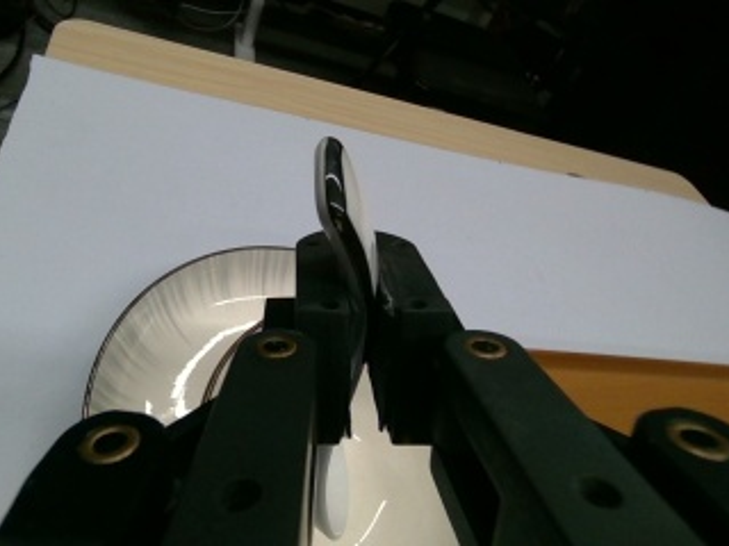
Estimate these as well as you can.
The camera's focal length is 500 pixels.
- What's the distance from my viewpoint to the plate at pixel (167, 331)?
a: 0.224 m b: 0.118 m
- a
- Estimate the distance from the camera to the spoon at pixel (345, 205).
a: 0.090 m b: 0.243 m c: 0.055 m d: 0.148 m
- a
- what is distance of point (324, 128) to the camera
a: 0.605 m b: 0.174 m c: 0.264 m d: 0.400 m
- d
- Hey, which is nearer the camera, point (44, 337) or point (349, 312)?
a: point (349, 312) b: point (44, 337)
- a
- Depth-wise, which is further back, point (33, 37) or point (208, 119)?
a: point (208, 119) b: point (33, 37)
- b
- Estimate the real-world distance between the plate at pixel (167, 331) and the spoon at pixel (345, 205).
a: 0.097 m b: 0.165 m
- b
